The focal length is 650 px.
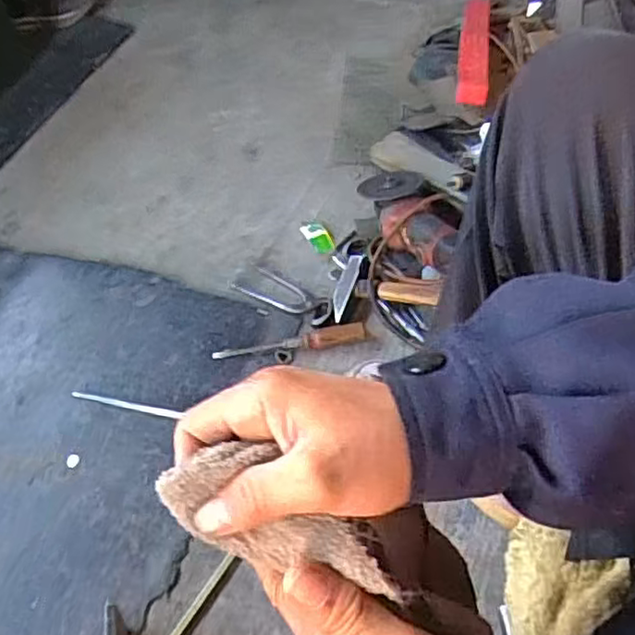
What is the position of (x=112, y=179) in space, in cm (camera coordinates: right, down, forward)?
(-35.2, -23.6, 107.4)

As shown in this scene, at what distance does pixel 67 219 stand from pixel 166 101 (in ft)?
1.025

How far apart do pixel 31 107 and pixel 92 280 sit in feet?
1.391

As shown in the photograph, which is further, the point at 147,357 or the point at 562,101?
the point at 147,357

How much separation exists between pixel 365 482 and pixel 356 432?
2.1 centimetres

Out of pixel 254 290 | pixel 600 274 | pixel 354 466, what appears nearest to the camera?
pixel 354 466

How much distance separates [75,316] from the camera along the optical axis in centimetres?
91.5

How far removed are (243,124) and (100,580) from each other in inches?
30.64

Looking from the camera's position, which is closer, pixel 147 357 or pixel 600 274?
pixel 600 274

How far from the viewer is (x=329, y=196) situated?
1056 mm

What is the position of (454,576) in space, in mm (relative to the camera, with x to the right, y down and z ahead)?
(76, 144, 385)

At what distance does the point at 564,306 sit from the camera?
0.318 metres

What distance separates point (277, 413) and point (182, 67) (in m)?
1.096

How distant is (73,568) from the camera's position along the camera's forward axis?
72.0 centimetres

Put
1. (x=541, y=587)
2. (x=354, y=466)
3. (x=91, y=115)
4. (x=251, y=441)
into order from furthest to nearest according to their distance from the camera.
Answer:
(x=91, y=115)
(x=541, y=587)
(x=251, y=441)
(x=354, y=466)

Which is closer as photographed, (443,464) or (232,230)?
(443,464)

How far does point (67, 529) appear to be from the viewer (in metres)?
0.747

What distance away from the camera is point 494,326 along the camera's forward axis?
0.334m

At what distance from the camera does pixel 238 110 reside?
117.1cm

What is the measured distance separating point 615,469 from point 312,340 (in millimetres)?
609

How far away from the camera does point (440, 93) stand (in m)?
1.092

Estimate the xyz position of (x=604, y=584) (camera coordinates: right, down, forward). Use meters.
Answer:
(0.189, 0.175, 0.459)

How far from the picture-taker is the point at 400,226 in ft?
2.963
